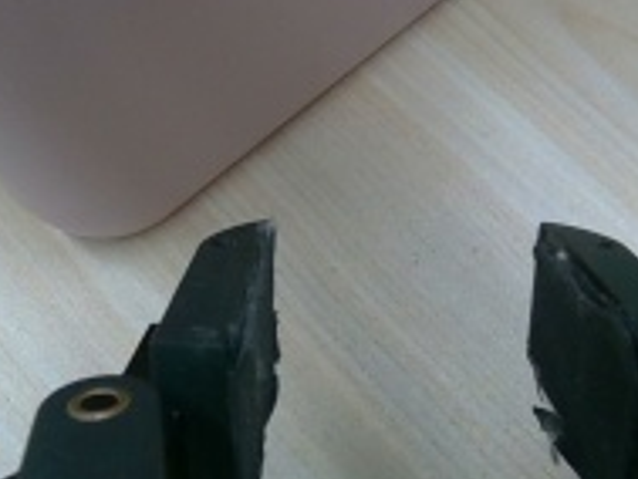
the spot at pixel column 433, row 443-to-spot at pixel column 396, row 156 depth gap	2.6 centimetres.
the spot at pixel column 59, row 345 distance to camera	15.4 centimetres.
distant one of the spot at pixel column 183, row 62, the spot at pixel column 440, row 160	The spot at pixel column 440, row 160.
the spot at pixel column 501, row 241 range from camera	16.2 centimetres.
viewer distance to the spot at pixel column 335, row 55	16.7 centimetres.
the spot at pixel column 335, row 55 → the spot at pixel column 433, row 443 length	8.7 centimetres.
